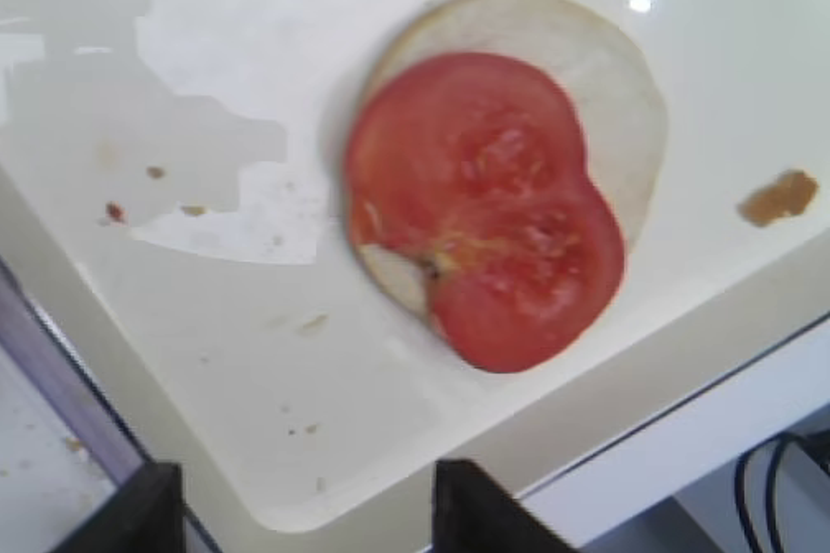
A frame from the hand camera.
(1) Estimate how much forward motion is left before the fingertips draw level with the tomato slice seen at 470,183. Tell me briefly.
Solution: 4.0in or so.
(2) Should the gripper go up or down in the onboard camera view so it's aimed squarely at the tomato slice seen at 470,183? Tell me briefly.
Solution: Needs to go up.
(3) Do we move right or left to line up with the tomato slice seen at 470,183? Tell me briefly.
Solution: My answer: right.
